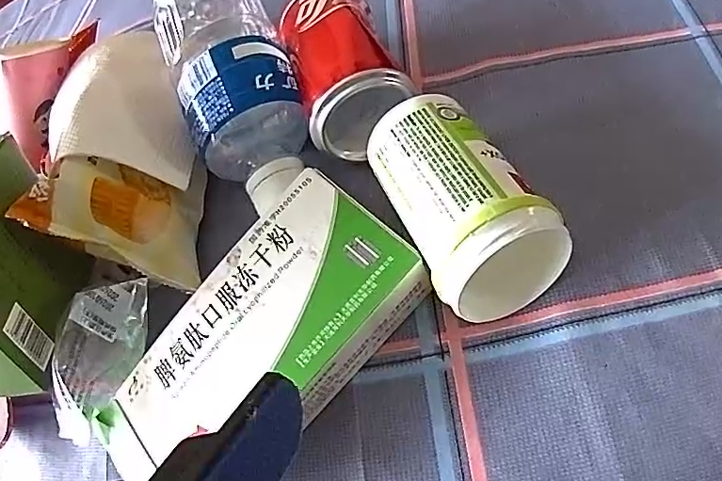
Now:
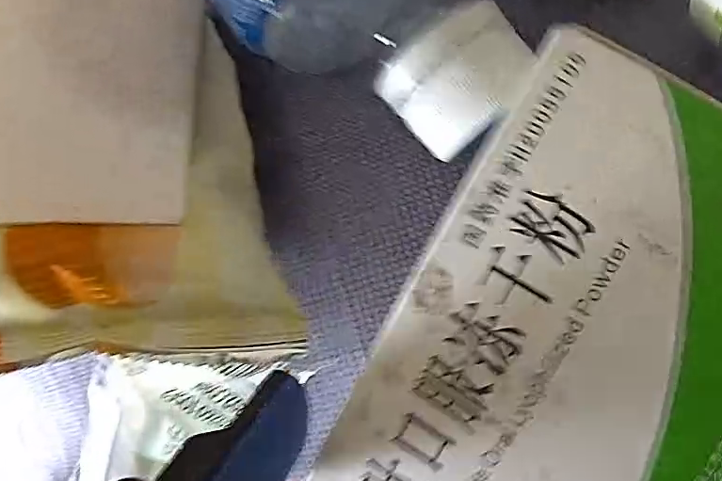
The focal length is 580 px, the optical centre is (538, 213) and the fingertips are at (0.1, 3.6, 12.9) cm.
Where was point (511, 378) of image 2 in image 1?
[249, 294]
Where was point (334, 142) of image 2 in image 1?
[232, 213]
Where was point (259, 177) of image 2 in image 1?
[201, 225]
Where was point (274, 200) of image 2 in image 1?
[201, 237]
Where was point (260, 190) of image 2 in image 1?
[199, 230]
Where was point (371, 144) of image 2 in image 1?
[243, 214]
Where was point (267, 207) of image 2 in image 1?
[198, 240]
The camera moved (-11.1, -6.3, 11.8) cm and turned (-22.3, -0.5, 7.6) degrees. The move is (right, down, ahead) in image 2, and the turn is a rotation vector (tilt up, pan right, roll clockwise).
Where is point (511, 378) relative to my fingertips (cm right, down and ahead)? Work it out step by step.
Match in image 1: (249, 294)
Lens distortion: too large to triangulate
Depth by eye ≈ 9.3 cm
Right of the camera = (x - centre x) · depth / focal length = (511 - 538) · 9.3 / 580 = -0.4 cm
Down from the camera = (y - centre y) · depth / focal length = (378 - 213) · 9.3 / 580 = 2.6 cm
From the fingertips = (right, down, depth) - fingertips = (-0.4, 2.6, 9.3) - (0.1, 3.6, 12.9) = (-0.5, -1.0, -3.6) cm
Would the fingertips close on that exact spot? no
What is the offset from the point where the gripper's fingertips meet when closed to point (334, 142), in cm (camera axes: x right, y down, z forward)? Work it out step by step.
Match in image 1: (232, 213)
Lens distortion: too large to triangulate
Depth by eye ≈ 14.0 cm
Right of the camera ≈ -5.2 cm
Down from the camera ≈ -1.8 cm
From the fingertips = (right, down, depth) - fingertips = (-5.2, -1.8, 14.0) - (0.1, 3.6, 12.9) = (-5.3, -5.4, 1.1) cm
Would the fingertips close on that exact spot? no
